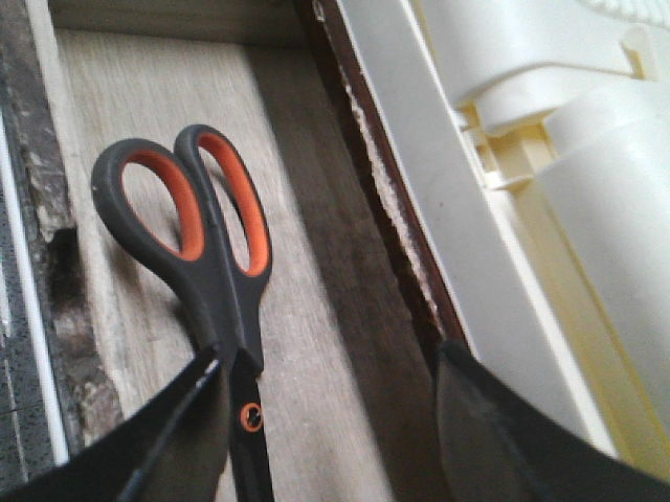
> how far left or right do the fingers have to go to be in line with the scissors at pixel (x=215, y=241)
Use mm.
47 mm left, approximately.
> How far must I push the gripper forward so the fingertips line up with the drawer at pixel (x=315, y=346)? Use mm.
Around 98 mm forward.
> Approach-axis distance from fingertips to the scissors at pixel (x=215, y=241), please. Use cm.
Something like 8.7 cm.
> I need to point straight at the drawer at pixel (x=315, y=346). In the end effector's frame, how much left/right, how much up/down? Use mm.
Shift 10 mm left and 53 mm down.
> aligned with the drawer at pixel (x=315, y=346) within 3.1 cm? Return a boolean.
false
